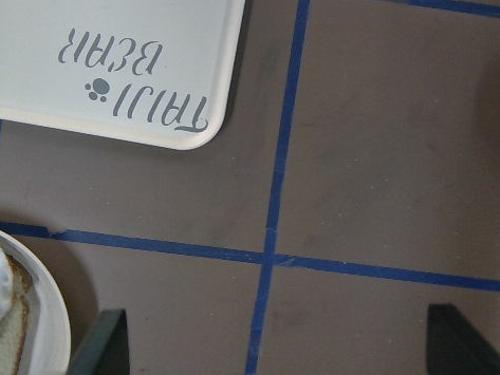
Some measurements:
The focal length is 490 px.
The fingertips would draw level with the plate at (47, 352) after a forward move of 24.0 cm.
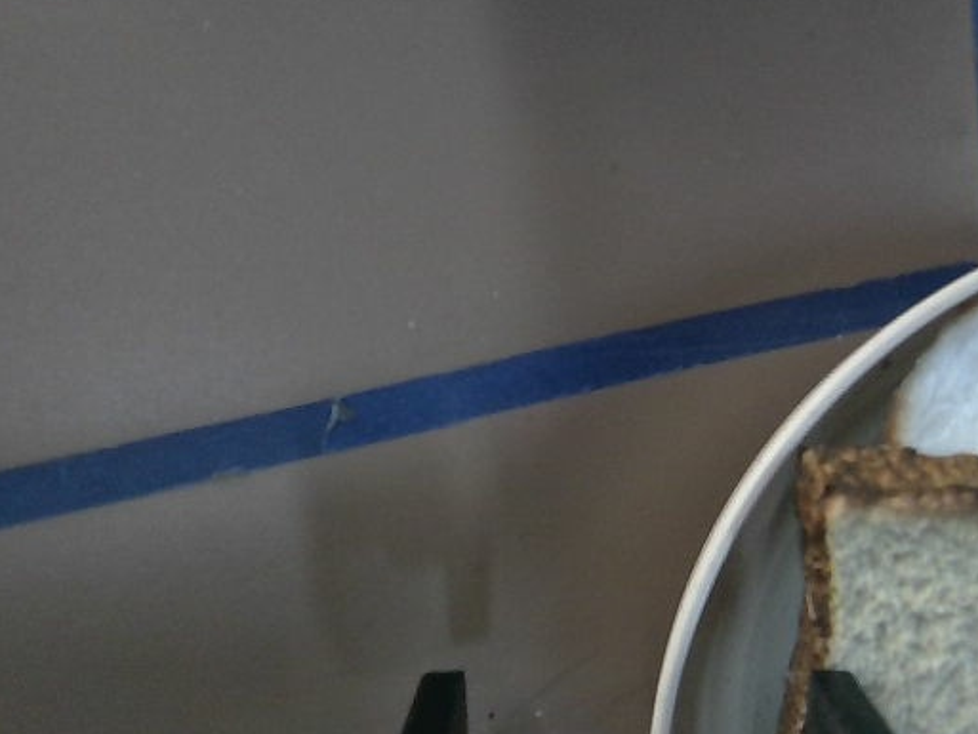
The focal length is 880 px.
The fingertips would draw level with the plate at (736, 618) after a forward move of 2.2 cm.
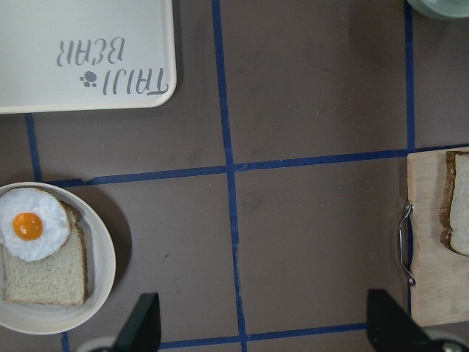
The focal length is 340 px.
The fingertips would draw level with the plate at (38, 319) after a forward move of 27.5 cm.
